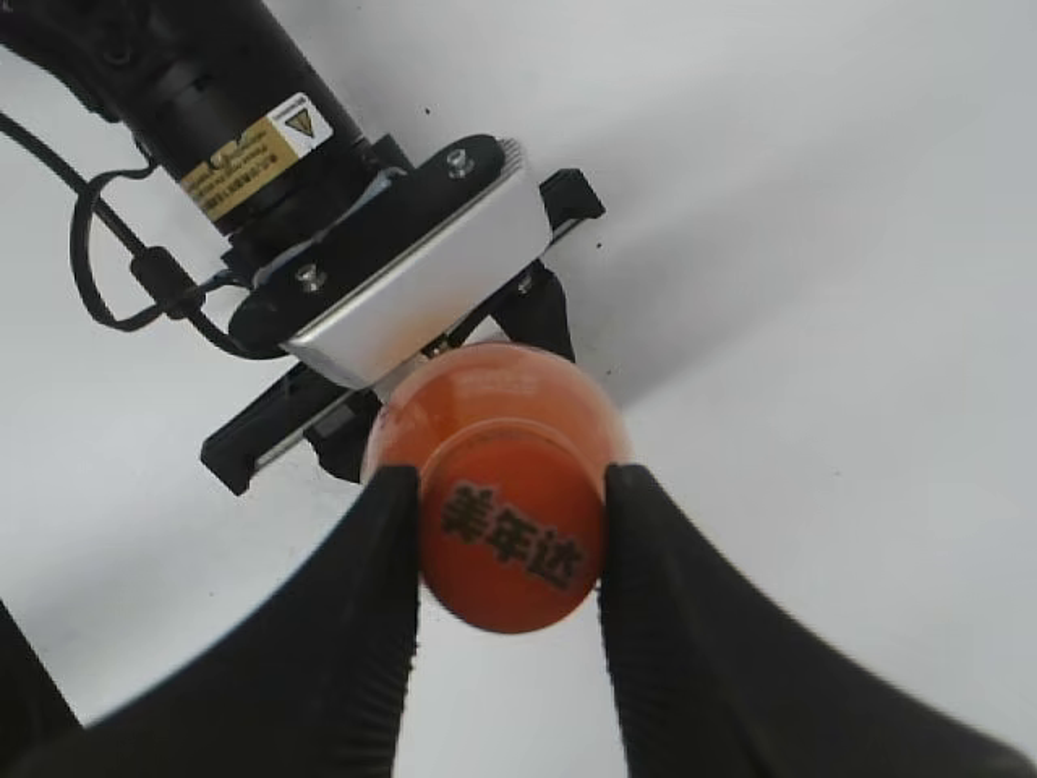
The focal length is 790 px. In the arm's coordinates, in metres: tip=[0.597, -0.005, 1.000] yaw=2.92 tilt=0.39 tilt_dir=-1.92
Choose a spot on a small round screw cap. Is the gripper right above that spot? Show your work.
Small round screw cap: at (511, 548)
Where the gripper would land: (514, 527)
Gap right in the image ≈ -0.001 m
Gap up in the image ≈ -0.001 m
Image right, in the arm's axes = (cos(yaw), sin(yaw)) = (cos(2.92), sin(2.92)) = (-0.976, 0.220)
Image up, in the arm's axes = (-sin(yaw), cos(yaw)) = (-0.220, -0.976)
Move = gap right × image right + gap up × image up = -0.001 × (-0.976, 0.220) + (-0.001) × (-0.220, -0.976) = (0.001, 0.001) m
New position = tip + move = (0.597, -0.005) + (0.001, 0.001) = (0.598, -0.004) m
Distance to move = √(0.001² + 0.001²) = 0.001 m
Lined up (within 0.02 m)? 0.001 < 0.02, so yes
